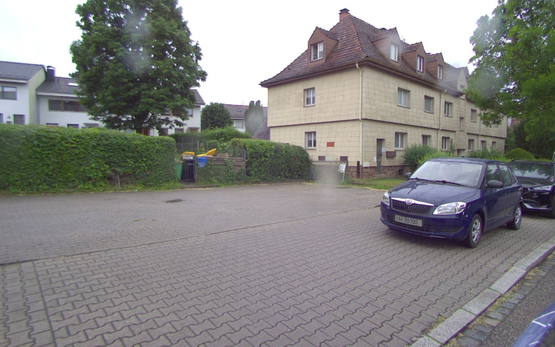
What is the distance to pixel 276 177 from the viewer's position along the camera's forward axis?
54.6 feet

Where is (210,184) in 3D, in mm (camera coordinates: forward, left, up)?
(13771, 2863, -436)

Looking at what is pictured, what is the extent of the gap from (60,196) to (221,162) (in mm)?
6258

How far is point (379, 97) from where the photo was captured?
17.9 meters

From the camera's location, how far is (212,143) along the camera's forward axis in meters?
22.5

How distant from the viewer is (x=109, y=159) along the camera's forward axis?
11609 millimetres

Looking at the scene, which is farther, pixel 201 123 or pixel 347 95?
pixel 201 123

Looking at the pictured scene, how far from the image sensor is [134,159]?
1211 centimetres

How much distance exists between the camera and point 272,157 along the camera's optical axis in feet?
54.0

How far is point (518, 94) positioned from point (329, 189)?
8.89m

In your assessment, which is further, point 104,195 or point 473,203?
point 104,195

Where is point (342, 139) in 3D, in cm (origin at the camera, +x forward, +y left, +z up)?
(1843, -378, 187)

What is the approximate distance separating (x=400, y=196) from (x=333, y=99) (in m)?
13.8

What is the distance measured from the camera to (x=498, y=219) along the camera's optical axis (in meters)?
5.79

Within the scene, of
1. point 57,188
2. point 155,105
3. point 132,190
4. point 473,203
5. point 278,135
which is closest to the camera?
point 473,203

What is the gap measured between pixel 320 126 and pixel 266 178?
5519 mm

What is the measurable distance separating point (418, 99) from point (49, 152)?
2014cm

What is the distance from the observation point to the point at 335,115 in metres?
18.5

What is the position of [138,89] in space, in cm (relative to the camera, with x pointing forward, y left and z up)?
(2578, 1111, 648)

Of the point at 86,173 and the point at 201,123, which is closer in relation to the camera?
the point at 86,173

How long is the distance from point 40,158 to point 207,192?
17.2 feet

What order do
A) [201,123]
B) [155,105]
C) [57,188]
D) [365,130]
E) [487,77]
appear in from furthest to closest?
[201,123] → [155,105] → [365,130] → [487,77] → [57,188]

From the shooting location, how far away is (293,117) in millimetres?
21152
